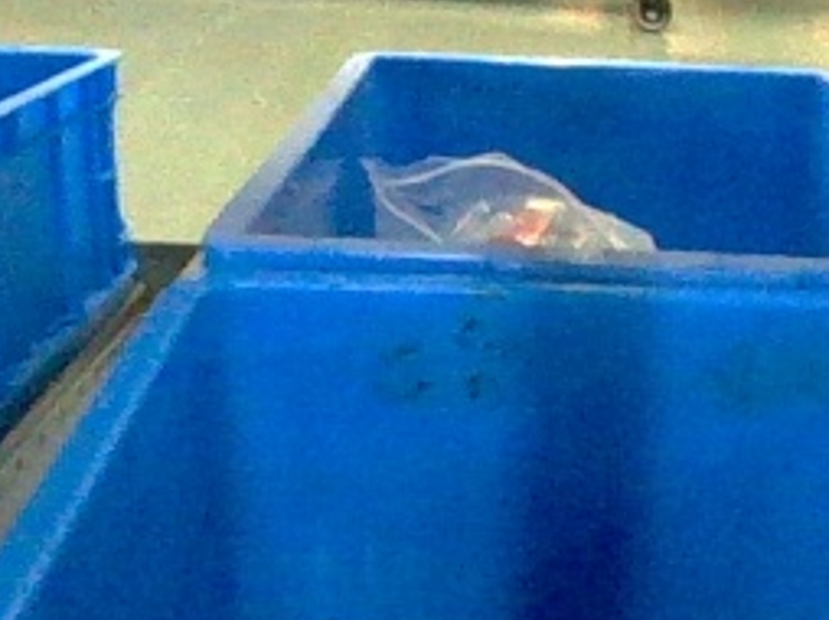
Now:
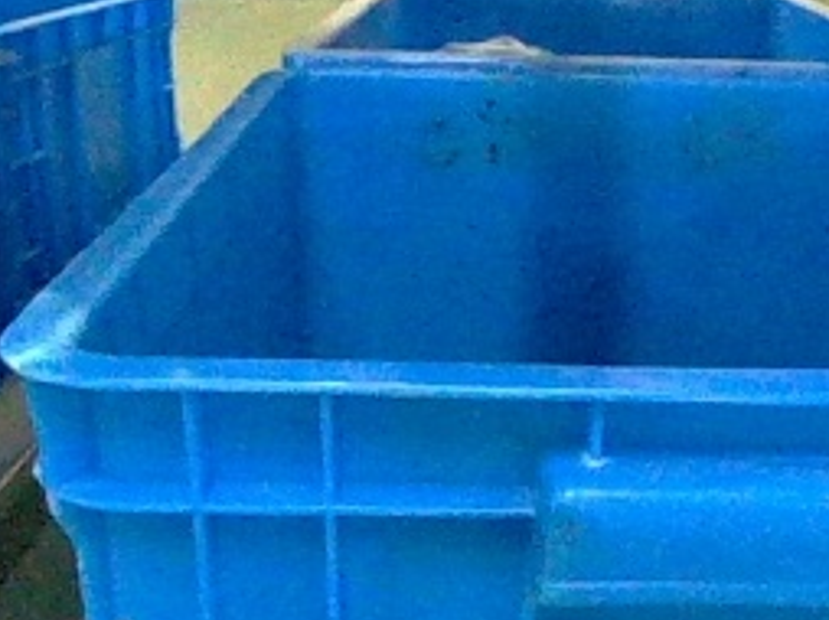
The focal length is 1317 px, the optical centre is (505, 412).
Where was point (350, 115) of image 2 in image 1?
[286, 337]
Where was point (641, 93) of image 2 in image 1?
[667, 313]
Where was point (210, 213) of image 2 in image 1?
out of view
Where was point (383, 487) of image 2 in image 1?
out of view
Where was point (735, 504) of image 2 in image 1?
out of view
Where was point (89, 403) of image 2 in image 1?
out of view
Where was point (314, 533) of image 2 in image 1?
out of view
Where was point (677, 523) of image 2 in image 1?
out of view
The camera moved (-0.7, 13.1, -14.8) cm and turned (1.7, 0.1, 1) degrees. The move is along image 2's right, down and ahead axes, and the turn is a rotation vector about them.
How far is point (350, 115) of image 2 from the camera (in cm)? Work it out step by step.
Same point in image 1: (286, 337)
Lens distortion: small
With the camera's turn undone = (286, 337) rotated by (-1.7, -0.1, -1) degrees = (283, 380)
Shift in y = 380 - 115 = 265 px
Pixels from centre = 380 - 412 = -32 px
Depth = (focal length × move down - pixels from centre × move ahead) / shift = (1317 × 13.1 - (-32) × (-14.8)) / 265 = (17252.7 - 473.6) / 265 = 16779.1 / 265 = 63.3 cm
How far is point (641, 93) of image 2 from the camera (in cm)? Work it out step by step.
Same point in image 1: (667, 313)
Lens distortion: small
With the camera's turn undone = (667, 313) rotated by (-1.7, -0.1, -1) degrees = (663, 349)
Shift in y = 349 - 93 = 256 px
Pixels from centre = 349 - 412 = -63 px
Depth = (focal length × move down - pixels from centre × move ahead) / shift = (1317 × 13.1 - (-63) × (-14.8)) / 256 = (17252.7 - 932.4) / 256 = 16320.3 / 256 = 63.8 cm
